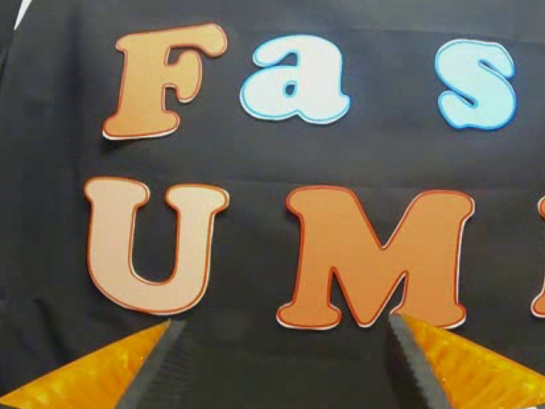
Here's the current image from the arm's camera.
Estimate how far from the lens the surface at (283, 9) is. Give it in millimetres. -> roughly 912 millimeters
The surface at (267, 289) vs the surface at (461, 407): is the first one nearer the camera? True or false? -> false
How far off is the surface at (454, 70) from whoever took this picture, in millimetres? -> roughly 824 millimeters
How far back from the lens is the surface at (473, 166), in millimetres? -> roughly 766 millimeters
